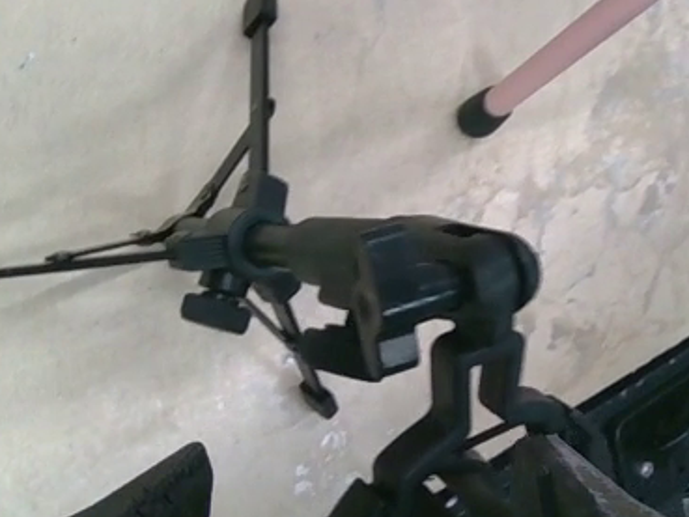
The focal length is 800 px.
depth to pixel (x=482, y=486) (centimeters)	17.4
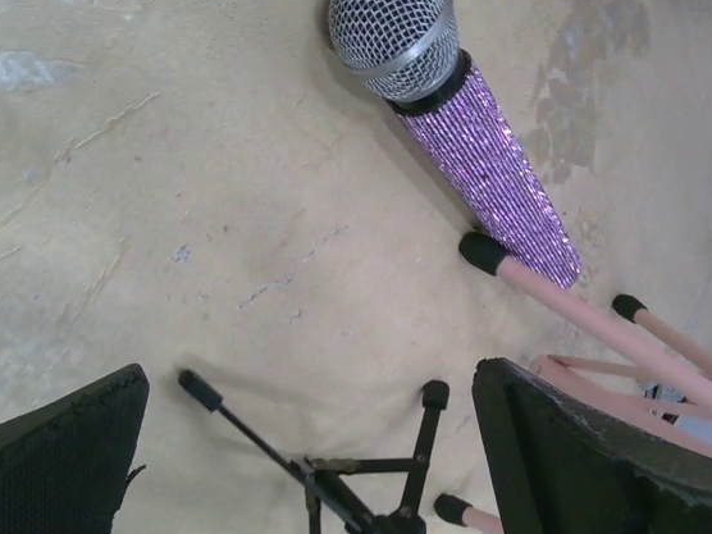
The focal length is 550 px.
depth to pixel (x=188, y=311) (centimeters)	24.1
